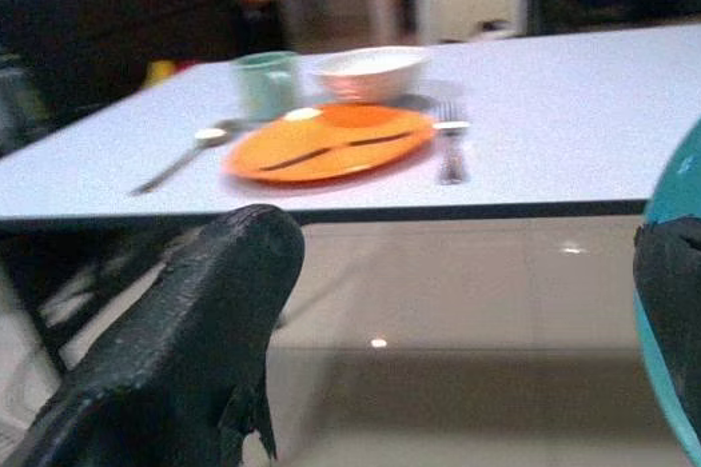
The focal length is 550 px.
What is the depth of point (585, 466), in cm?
89.7
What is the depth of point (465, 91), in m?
0.731
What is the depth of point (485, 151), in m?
0.543
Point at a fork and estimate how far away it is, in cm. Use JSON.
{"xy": [453, 124], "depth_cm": 61.5}
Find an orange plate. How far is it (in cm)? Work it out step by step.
Location: (283, 139)
Opposite edges: (224, 167), (426, 117)
Size in pixels = √((426 - 224)² + (167 - 117)²) = 208 px
True size ≈ 22.0 cm
Depth = focal length × true size / size in pixels = 550 × 22.0 / 208 = 58.2 cm
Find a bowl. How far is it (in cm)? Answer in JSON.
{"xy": [370, 75], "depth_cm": 63.4}
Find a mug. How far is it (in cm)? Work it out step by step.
Location: (266, 72)
Opposite edges: (241, 88), (297, 84)
Size in pixels = √((297 - 241)² + (88 - 84)²) = 56 px
True size ≈ 7.3 cm
Depth = focal length × true size / size in pixels = 550 × 7.3 / 56 = 71.7 cm
